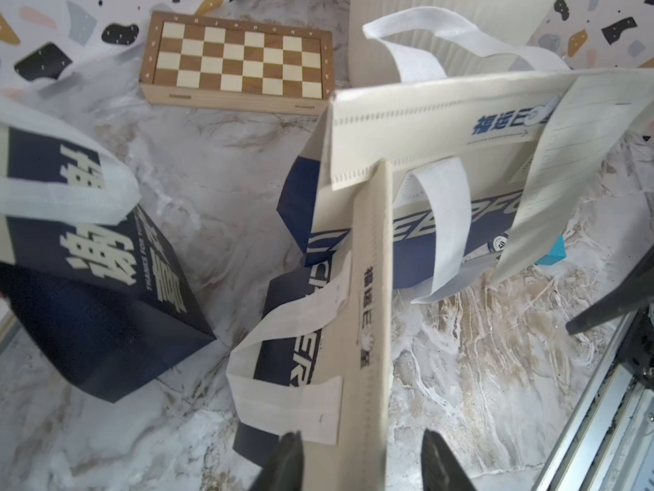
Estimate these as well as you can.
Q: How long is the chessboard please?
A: ~234 mm.
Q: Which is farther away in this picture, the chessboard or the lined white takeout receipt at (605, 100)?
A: The chessboard.
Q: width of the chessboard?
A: ~123 mm.
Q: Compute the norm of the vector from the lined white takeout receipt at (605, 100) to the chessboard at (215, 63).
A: ~431 mm.
